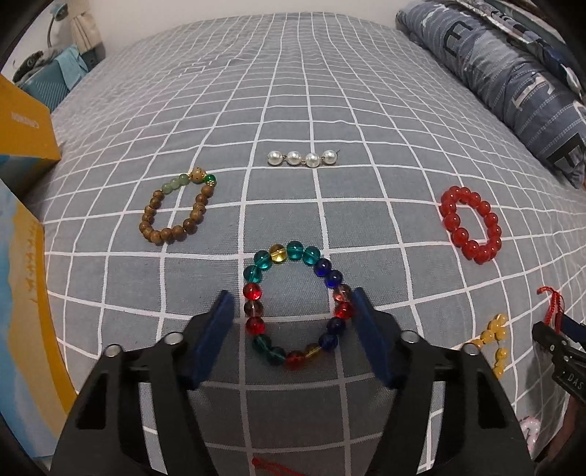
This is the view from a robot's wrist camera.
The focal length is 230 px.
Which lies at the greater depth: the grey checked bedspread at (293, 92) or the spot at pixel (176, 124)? the grey checked bedspread at (293, 92)
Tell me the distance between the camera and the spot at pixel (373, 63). approx. 14.9 inches
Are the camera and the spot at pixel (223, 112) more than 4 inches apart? yep
